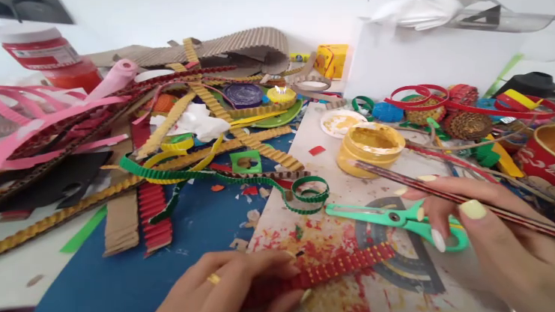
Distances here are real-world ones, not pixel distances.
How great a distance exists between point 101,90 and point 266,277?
1.071 ft

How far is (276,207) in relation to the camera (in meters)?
0.240

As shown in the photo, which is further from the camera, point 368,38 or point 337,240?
point 368,38

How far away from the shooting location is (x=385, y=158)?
24.4 cm

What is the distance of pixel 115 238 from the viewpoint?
23.3 centimetres

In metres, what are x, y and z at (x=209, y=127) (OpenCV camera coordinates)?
(-0.072, -0.043, 0.268)

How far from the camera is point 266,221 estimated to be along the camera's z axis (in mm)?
233

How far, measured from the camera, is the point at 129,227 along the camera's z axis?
23.9 centimetres

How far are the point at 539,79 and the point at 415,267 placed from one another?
40.2 centimetres

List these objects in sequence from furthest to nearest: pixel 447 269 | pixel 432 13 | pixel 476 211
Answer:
pixel 432 13 > pixel 447 269 > pixel 476 211

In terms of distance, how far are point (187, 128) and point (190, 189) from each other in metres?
0.083

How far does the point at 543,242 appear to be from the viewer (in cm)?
12.2

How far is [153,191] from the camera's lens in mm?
266

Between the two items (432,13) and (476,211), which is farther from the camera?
(432,13)

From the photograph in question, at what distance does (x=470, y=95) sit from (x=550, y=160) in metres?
0.138

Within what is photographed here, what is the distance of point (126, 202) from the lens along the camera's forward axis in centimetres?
25.9

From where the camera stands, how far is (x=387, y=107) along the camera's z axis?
303 mm

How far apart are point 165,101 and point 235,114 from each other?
0.088 metres

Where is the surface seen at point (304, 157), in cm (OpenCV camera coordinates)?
(3.4, 0.1, 28.8)

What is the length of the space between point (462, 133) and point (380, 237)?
20.5cm

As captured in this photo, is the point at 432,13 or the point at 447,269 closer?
the point at 447,269

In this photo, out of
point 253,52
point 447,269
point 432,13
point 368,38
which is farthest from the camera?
point 253,52

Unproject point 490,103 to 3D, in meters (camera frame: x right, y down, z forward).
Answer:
(0.322, -0.102, 0.303)
